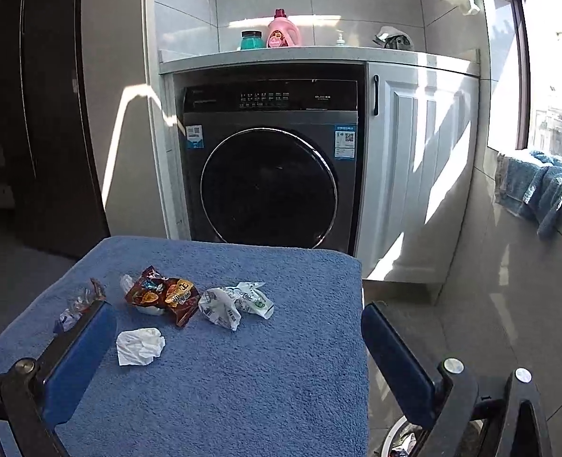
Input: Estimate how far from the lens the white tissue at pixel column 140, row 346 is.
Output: ~33.8 cm
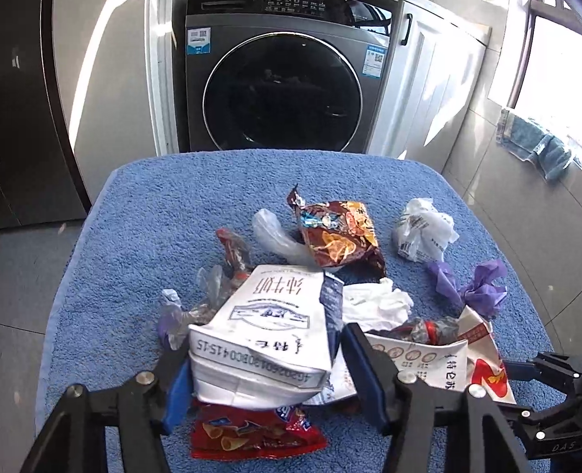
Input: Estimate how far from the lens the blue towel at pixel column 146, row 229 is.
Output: ~24.9 cm
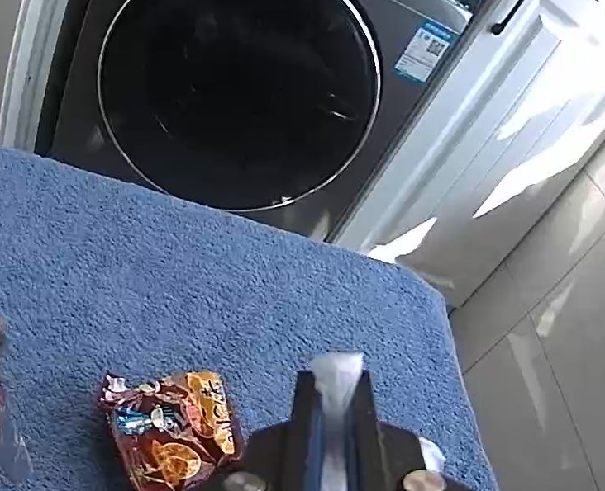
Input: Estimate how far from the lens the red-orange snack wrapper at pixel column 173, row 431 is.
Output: ~28.8 cm
